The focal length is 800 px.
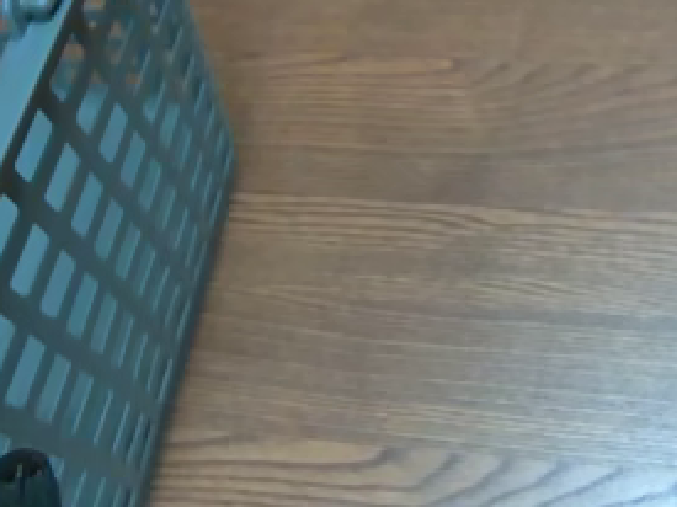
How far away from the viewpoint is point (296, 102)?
0.591 m

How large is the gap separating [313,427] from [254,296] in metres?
0.095

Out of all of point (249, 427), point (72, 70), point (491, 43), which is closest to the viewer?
point (72, 70)

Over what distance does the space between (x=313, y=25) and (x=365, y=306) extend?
23.7 centimetres

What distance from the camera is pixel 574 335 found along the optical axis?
1.558 ft

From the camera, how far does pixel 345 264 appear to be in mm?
527

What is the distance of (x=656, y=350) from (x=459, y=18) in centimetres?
29.0

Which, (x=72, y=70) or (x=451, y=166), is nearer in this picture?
(x=72, y=70)

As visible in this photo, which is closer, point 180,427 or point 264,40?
point 180,427

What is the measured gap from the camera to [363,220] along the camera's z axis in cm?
53.8

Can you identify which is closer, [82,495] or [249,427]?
[82,495]

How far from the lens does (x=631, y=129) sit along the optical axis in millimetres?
524

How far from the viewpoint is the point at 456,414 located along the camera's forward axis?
0.471 meters

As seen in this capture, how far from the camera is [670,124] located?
520 mm

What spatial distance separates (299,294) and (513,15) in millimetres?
265

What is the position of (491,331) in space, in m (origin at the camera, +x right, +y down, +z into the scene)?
(0.095, 0.048, 0.487)

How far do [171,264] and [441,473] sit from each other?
19.0cm

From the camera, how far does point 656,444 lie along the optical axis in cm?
43.9

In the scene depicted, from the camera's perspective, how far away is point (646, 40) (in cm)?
55.2

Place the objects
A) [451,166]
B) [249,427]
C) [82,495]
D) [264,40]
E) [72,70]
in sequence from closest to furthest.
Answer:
1. [72,70]
2. [82,495]
3. [249,427]
4. [451,166]
5. [264,40]

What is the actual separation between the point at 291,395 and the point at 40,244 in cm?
20.7

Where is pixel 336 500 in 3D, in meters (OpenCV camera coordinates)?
(0.001, 0.140, 0.467)

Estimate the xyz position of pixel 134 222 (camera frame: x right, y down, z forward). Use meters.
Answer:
(-0.093, -0.015, 0.395)
